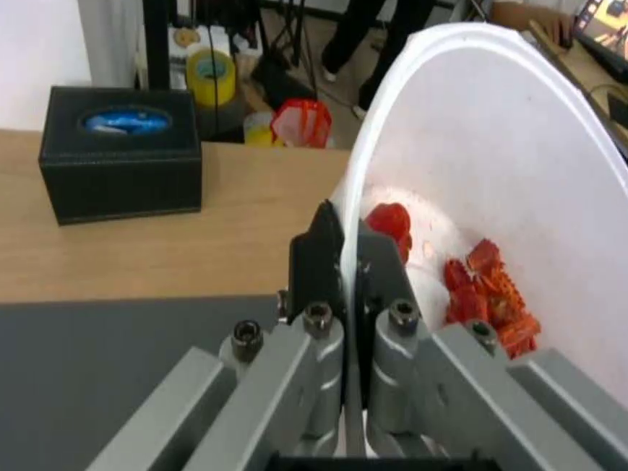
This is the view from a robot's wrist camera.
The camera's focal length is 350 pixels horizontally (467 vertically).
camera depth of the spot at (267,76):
193.7 centimetres
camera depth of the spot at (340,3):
279.1 centimetres
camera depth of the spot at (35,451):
35.3 centimetres
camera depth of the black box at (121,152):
47.0 centimetres
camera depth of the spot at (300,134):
167.4 centimetres
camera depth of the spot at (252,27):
202.9 centimetres
